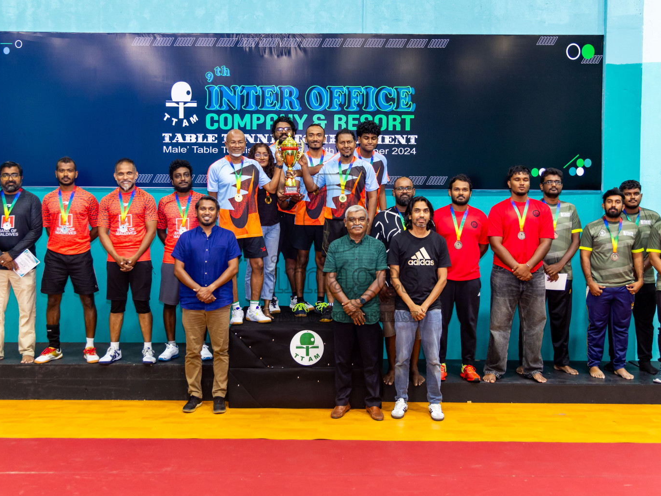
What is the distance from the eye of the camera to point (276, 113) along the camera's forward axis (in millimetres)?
5728

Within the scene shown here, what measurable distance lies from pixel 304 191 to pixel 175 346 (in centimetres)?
189

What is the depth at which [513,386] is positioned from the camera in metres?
4.45

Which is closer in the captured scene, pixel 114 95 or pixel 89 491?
pixel 89 491

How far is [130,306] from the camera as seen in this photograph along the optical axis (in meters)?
5.90

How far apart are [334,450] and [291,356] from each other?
1.03 m

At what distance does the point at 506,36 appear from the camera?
18.4ft

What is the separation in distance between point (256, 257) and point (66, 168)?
1890mm

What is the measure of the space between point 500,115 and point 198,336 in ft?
12.9

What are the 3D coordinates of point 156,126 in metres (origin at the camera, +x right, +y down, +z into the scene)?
(-1.93, -1.34, 5.76)

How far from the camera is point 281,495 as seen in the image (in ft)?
9.61

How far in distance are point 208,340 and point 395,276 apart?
85.8 inches

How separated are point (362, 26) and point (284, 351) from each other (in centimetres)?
363

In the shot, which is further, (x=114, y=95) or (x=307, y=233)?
(x=114, y=95)

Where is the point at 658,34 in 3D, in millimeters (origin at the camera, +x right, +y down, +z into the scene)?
(3605, -2348, 5572)

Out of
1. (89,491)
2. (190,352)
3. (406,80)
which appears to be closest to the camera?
(89,491)

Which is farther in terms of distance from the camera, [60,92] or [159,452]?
[60,92]

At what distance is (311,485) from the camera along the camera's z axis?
304 centimetres

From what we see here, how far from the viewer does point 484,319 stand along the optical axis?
5.78 meters

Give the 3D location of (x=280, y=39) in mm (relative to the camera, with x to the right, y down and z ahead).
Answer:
(-551, -2282, 5676)

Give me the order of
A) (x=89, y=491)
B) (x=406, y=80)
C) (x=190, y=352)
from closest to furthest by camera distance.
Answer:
(x=89, y=491) < (x=190, y=352) < (x=406, y=80)

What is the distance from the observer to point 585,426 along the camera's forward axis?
392 cm

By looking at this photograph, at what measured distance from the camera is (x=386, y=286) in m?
4.15
